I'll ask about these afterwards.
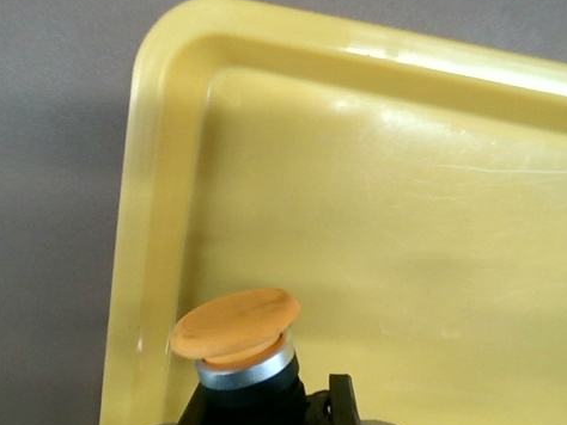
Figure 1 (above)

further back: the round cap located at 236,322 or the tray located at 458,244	The tray.
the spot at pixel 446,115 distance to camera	20.9 centimeters.
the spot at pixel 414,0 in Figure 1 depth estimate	20.2 centimeters.
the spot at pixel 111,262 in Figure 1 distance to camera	24.3 centimeters.
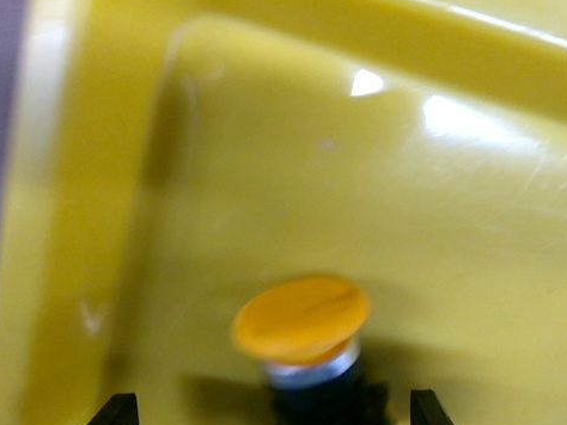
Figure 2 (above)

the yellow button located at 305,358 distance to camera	12.1 centimeters.
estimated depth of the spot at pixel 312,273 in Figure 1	23.2 centimeters.
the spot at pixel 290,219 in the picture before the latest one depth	22.8 centimeters.
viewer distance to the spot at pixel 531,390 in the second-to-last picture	23.2 centimeters.
